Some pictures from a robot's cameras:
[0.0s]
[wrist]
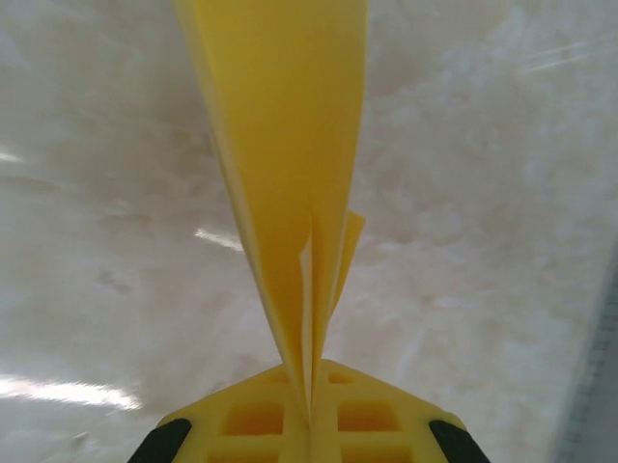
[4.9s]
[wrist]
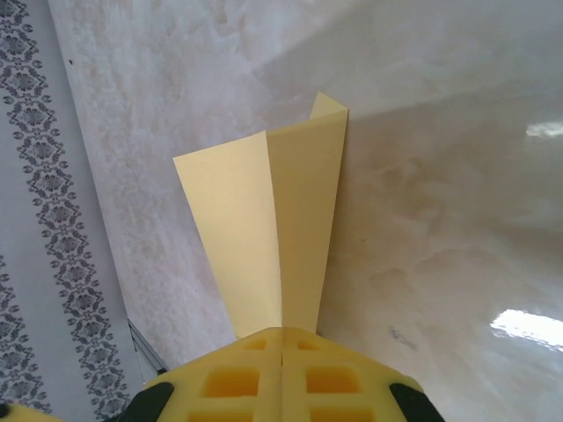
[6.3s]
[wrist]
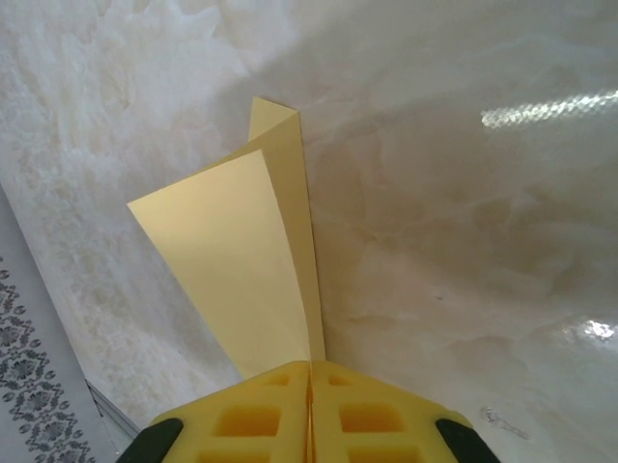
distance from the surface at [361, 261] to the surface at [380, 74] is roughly 6.1 cm
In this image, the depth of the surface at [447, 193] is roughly 10.4 cm.
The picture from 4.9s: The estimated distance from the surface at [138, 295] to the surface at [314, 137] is 51.4 cm.
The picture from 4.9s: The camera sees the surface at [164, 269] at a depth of 39.9 cm.
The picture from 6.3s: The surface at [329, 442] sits 5.7 cm from the camera.
